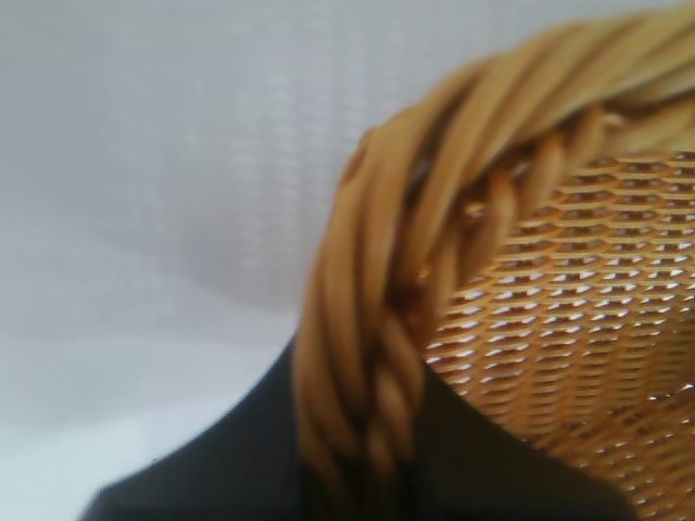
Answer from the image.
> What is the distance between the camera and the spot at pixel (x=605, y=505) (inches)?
2.1in
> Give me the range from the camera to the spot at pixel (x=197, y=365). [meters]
0.214m
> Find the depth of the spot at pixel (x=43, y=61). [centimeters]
15.5cm
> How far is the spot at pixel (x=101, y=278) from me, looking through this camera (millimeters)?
186mm
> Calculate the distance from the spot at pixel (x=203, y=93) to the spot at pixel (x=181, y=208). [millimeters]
38mm
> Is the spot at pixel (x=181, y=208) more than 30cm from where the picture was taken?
No
